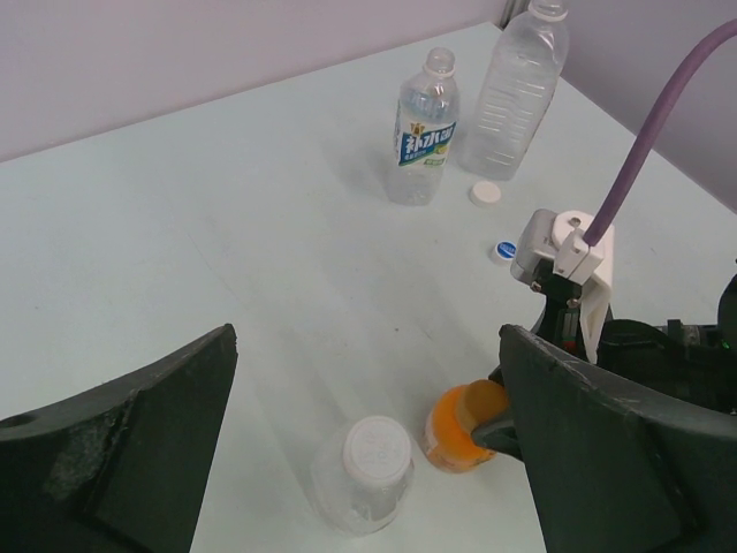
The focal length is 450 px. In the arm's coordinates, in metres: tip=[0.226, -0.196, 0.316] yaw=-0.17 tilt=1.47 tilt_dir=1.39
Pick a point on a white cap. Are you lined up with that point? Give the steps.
White cap: pixel (377, 448)
Where the gripper would land, going straight down: (350, 441)
Gap right in the image ≈ 0.017 m
Gap up in the image ≈ -0.002 m
Image right, in the arm's axes = (cos(yaw), sin(yaw)) = (cos(-0.17), sin(-0.17)) = (0.986, -0.169)
Image up, in the arm's axes = (-sin(yaw), cos(yaw)) = (0.169, 0.986)
Move = gap right · image right + gap up · image up = 0.017 · (0.986, -0.169) + (-0.002) · (0.169, 0.986) = (0.016, -0.005) m
New position = tip + move = (0.226, -0.196) + (0.016, -0.005) = (0.242, -0.201) m
Distance to move = √(0.016² + (-0.005)²) = 0.017 m
Lined up (within 0.02 m)? 0.017 < 0.02, so yes
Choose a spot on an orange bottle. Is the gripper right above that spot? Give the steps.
Orange bottle: pixel (466, 406)
Where the gripper would land, going straight down: (350, 441)
Gap right in the image ≈ 0.090 m
Gap up in the image ≈ 0.042 m
Image right, in the arm's axes = (cos(yaw), sin(yaw)) = (cos(-0.17), sin(-0.17)) = (0.986, -0.169)
Image up, in the arm's axes = (-sin(yaw), cos(yaw)) = (0.169, 0.986)
Move = gap right · image right + gap up · image up = 0.090 · (0.986, -0.169) + 0.042 · (0.169, 0.986) = (0.096, 0.026) m
New position = tip + move = (0.226, -0.196) + (0.096, 0.026) = (0.322, -0.170) m
Distance to move = √(0.096² + 0.026²) = 0.099 m
Lined up (within 0.02 m)? 0.099 ≥ 0.02, so no
